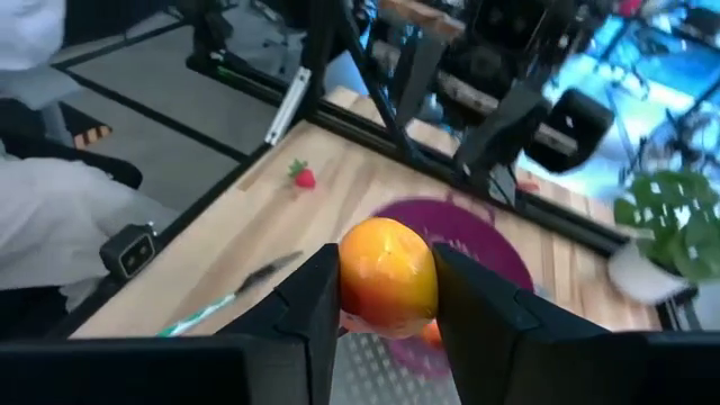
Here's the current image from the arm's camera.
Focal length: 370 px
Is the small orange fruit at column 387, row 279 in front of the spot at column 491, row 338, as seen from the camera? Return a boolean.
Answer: False
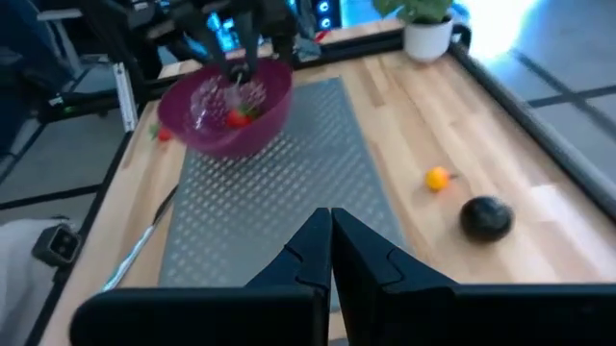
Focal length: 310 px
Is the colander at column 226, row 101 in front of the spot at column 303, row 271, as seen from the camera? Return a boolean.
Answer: False
